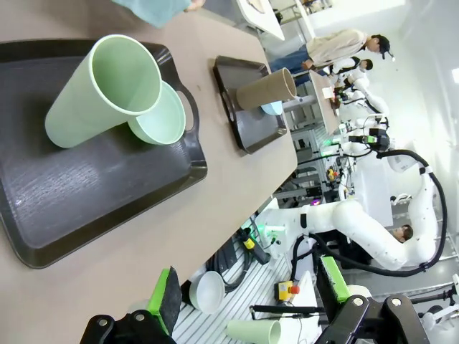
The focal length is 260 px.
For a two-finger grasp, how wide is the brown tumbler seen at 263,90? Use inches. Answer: I'd put it at 2.9 in.
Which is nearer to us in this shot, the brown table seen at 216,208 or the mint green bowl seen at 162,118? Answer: The mint green bowl, I think.
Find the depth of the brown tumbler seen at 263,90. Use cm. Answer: Looks like 67.8 cm.
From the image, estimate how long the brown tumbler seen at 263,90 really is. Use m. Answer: My estimate is 0.174 m.
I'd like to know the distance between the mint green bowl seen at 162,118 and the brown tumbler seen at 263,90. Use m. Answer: About 0.347 m, straight-line.
